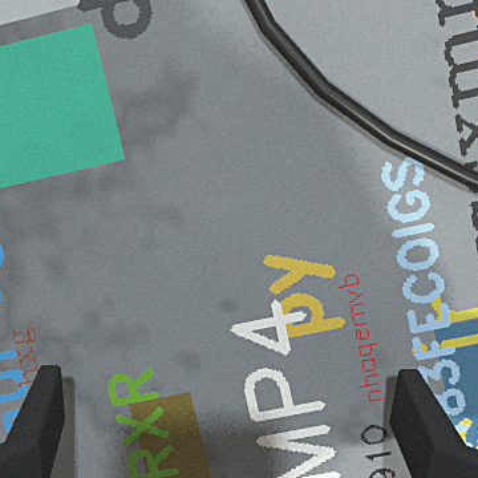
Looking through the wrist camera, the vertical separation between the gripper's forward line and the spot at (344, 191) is 4 centimeters up.
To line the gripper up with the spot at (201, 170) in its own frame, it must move 4 centimeters up.
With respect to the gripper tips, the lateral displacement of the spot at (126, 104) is 2 centimeters to the left.
